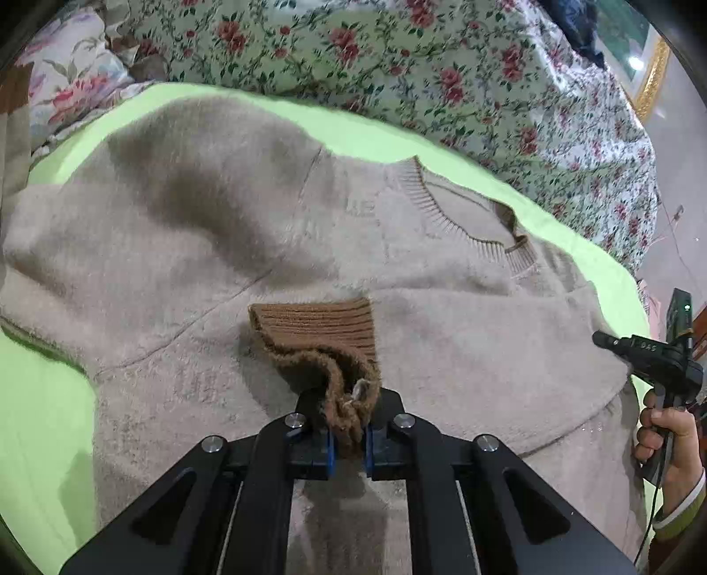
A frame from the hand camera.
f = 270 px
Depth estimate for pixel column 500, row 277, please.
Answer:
Its depth is about 21.0 centimetres.
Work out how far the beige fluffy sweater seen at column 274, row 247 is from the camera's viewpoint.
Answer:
About 13.9 centimetres from the camera.
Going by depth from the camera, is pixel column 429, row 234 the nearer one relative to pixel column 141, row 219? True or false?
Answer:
false
